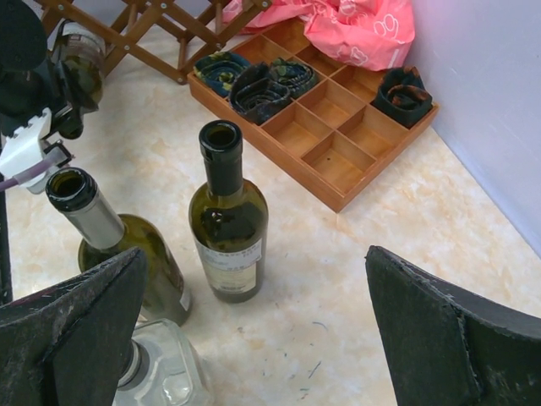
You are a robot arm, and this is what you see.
(1) Depth estimate for the spot at pixel [470, 83], please.
[1] 57.1 cm
[2] 38.3 cm
[3] 17.2 cm
[4] 25.6 cm
Solution: 1
(2) Please tell me the depth of the spot at pixel [314, 293] as seen from the camera.
[1] 49.1 cm
[2] 93.4 cm
Solution: 1
(3) At what distance from the camera does the spot at pixel [159, 260] appear?
[1] 16.2 cm
[2] 124.4 cm
[3] 32.0 cm
[4] 63.1 cm
Solution: 3
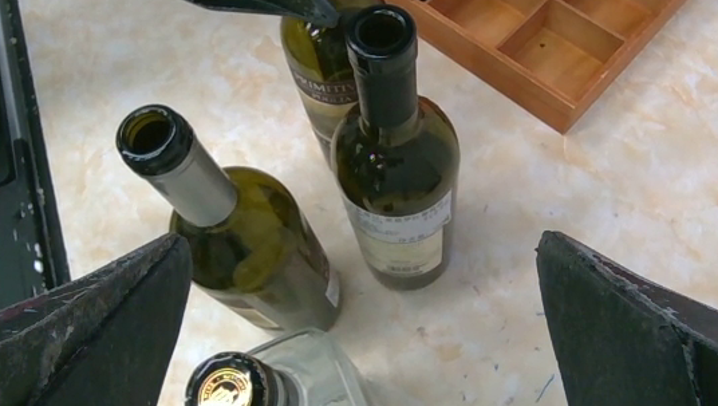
(4) Depth estimate for the spot at pixel [473, 279], please.
[1] 29.7 cm
[2] 11.2 cm
[3] 48.4 cm
[4] 18.2 cm
Solution: 3
(5) Please tell me the depth of the spot at pixel [304, 193] as seen from the camera.
[1] 14.1 cm
[2] 27.4 cm
[3] 53.3 cm
[4] 7.3 cm
Solution: 3
(6) At what distance from the camera does the spot at pixel [27, 212] appear?
[1] 55.9 cm
[2] 26.6 cm
[3] 117.2 cm
[4] 12.7 cm
Solution: 1
